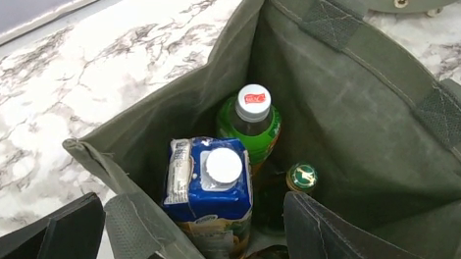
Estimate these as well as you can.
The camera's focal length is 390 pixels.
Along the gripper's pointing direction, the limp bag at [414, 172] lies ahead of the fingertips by 10.3 centimeters.
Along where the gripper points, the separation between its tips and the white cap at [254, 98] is 17.2 centimeters.
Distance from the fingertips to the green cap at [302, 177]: 22.1 centimeters.
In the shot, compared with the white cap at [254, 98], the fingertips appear lower.
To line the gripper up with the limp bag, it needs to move 17.2 centimeters to the right.
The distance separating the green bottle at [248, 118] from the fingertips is 20.6 centimeters.
